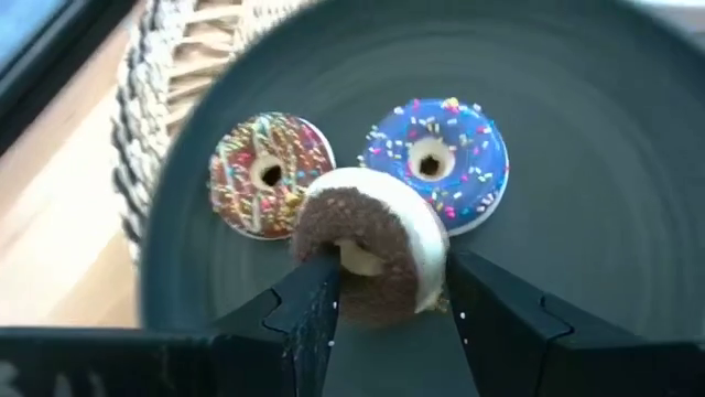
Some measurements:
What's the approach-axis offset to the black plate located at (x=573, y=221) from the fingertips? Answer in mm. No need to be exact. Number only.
16
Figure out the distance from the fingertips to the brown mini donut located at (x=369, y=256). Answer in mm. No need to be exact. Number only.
13
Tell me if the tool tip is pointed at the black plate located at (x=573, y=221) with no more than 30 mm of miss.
No
